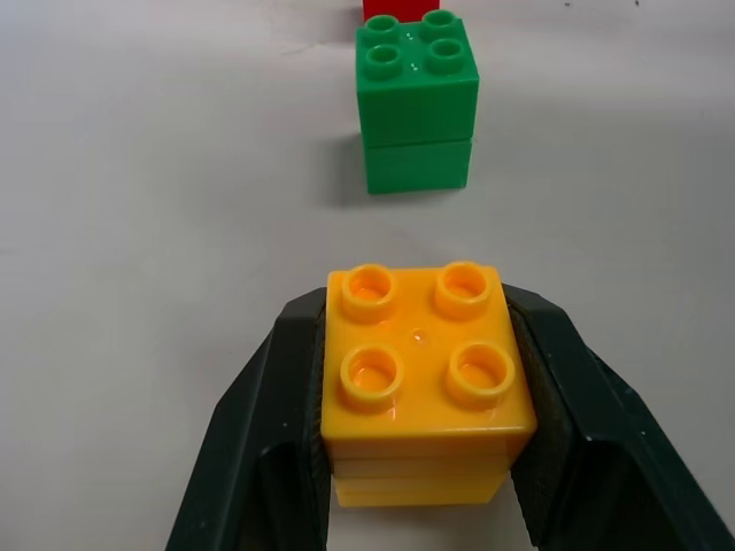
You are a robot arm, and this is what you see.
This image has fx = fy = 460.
need width of the green cube @ (416,96)
No need to be exact.

1 in.

Please tell me the depth of the held yellow-orange cube @ (419,380) as seen from the camera. No need to be exact.

3 in.

